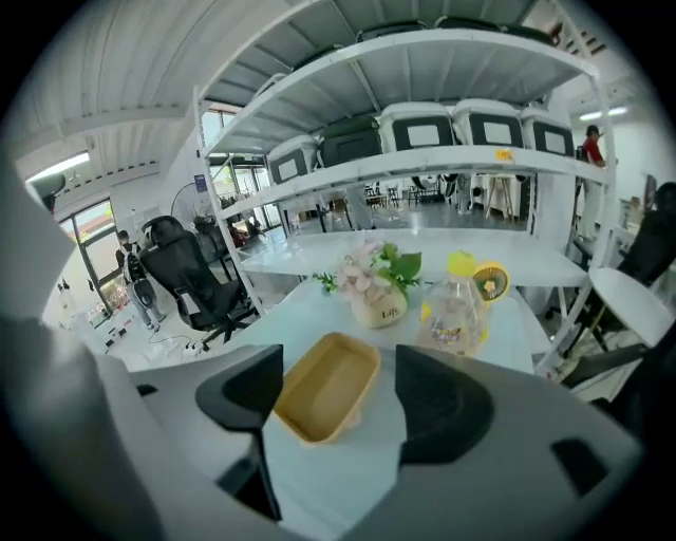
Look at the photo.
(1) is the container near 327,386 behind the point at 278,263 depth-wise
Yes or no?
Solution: No.
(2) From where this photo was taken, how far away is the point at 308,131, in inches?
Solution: Approximately 35.9 inches.
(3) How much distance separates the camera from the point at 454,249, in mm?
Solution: Approximately 617 millimeters.
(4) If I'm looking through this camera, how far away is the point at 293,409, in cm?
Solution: Approximately 19.4 centimeters.
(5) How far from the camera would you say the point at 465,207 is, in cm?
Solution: Approximately 284.5 centimeters.
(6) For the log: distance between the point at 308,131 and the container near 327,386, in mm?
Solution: Approximately 1346 millimeters.
